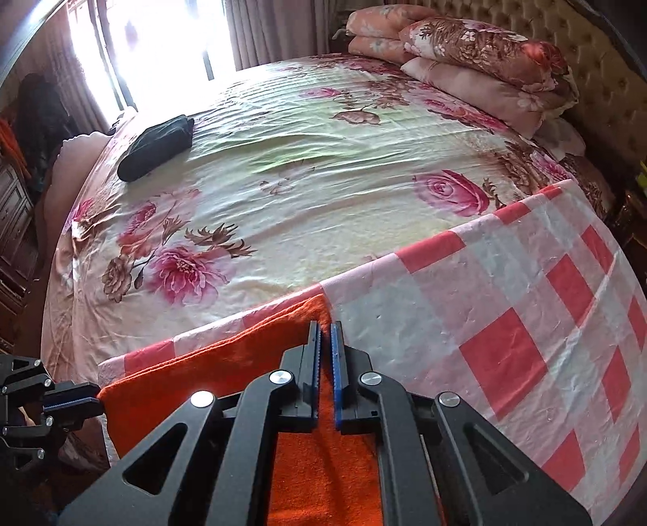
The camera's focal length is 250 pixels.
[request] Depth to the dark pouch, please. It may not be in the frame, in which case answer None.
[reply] Roughly 0.500 m
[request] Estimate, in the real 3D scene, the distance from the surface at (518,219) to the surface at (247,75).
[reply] Roughly 1.451 m
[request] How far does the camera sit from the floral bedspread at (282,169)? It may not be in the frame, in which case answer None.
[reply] Roughly 0.443 m
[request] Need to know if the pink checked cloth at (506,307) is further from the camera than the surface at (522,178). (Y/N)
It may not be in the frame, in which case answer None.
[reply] N
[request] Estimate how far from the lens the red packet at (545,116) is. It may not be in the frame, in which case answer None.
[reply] None
